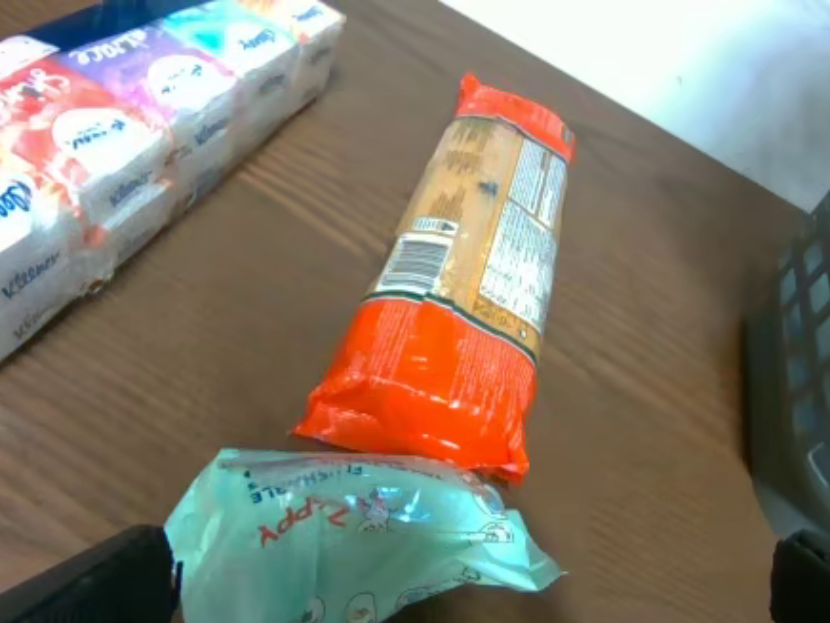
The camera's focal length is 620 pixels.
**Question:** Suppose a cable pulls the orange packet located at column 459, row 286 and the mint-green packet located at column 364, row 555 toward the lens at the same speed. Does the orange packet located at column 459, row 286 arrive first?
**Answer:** no

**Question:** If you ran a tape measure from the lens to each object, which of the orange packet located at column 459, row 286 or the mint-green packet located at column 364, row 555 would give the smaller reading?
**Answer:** the mint-green packet

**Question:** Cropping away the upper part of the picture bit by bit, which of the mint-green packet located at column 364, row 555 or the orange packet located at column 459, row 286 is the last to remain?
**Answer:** the mint-green packet

